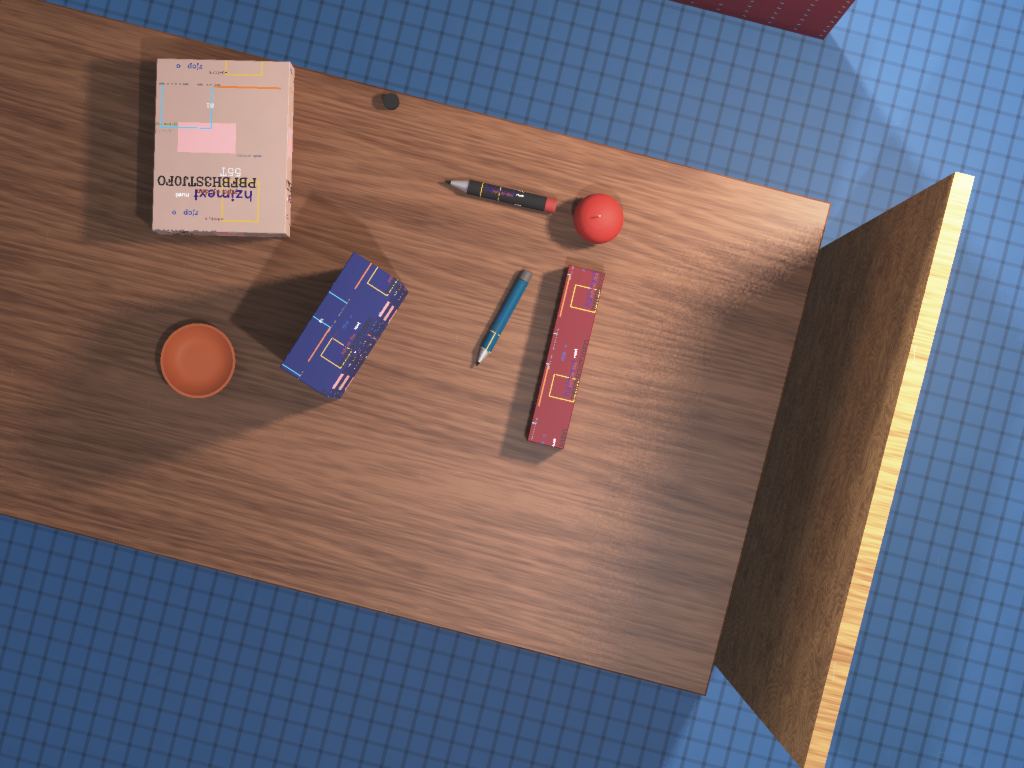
(1) How far are the box located at [345, 327] and the marker located at [506, 195] from each other?
Solution: Straight line: 0.31 meters.
(2) In this picture, how far from the camera is the surface at [229, 141]?
Solution: It's 2.73 meters away.
(3) Estimate the camera's range to the box located at [345, 327].
Solution: I'd say 2.58 meters.
(4) how far behind the surface at [34, 340], depth-wise, is the surface at [295, 592]?
Solution: The surface at [295, 592] is farther by 0.77 meters.
(5) At what distance from the camera does the marker located at [506, 195] appear?
Solution: About 2.77 meters.
(6) If I'm looking through this camera, how far away is the surface at [398, 764]?
Solution: Roughly 3.55 meters from the viewpoint.
(7) What's the camera's distance to the surface at [195, 471]?
Solution: I'd say 2.78 meters.
